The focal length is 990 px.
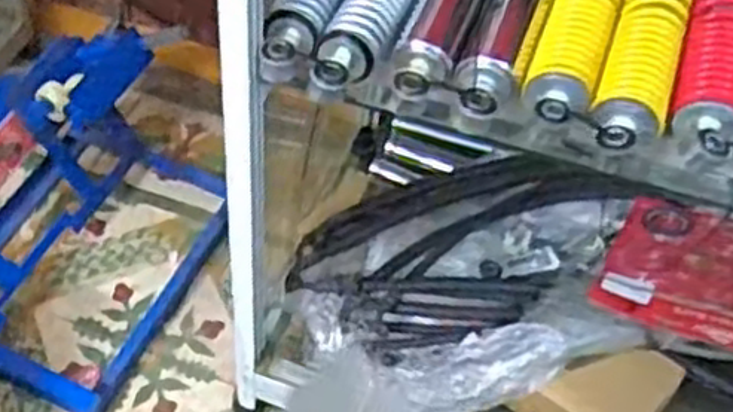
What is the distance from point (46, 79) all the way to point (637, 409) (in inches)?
27.41

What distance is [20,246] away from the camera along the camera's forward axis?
1174 mm

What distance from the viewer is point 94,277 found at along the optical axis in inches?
45.19

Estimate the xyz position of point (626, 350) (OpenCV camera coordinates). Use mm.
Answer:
(229, 130, 941)

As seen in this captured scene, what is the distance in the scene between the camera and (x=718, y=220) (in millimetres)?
1049

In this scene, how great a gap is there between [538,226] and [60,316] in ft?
1.761

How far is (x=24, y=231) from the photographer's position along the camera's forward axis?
1.185m

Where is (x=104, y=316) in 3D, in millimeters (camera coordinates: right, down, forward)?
(-304, 129, 1116)

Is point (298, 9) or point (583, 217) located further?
point (583, 217)

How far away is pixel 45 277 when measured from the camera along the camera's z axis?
1.128 meters

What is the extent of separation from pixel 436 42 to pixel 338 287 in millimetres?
313

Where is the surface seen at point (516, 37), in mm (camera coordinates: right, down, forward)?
(100, -115, 705)

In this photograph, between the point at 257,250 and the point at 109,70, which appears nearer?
the point at 257,250

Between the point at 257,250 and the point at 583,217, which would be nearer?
the point at 257,250

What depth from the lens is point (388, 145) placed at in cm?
114.2

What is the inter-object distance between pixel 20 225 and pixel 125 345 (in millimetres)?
233

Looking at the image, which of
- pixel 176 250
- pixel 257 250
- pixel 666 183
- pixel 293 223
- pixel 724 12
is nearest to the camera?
pixel 666 183

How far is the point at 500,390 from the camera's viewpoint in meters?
0.934

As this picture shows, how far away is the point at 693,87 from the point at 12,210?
2.716ft

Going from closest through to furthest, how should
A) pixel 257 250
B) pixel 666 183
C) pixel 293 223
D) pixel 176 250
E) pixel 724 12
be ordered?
pixel 666 183 < pixel 724 12 < pixel 257 250 < pixel 293 223 < pixel 176 250

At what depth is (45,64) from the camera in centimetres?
108.7

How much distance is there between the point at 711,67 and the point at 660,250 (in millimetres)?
330

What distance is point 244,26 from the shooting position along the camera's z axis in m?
0.653
